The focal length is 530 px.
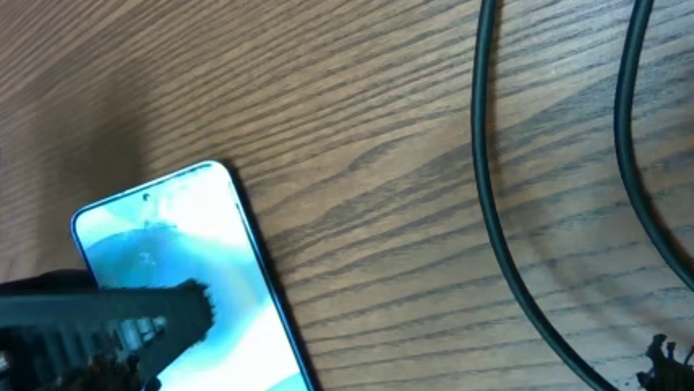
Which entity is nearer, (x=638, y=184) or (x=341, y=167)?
(x=638, y=184)

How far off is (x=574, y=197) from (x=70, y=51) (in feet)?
0.844

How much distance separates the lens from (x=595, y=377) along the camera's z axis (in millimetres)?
163

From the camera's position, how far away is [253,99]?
0.223 meters

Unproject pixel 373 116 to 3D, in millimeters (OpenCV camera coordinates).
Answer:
(10, -29, 193)

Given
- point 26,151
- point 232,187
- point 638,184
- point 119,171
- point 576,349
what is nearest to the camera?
point 638,184

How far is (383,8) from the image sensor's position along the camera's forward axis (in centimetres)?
18.1

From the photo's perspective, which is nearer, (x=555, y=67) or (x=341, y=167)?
(x=555, y=67)

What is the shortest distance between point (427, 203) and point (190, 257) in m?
0.117

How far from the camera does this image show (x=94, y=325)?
181 millimetres

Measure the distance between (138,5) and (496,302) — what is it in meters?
0.203

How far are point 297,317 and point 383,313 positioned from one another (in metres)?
0.046

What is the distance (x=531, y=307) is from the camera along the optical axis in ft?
0.541

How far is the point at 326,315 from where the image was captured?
0.751 ft

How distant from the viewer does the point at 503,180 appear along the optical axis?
17.2 cm

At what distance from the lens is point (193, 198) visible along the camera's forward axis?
0.789 feet

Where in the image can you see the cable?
(488,213)

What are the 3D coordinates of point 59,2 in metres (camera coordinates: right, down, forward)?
(-0.145, -0.098, 0.278)
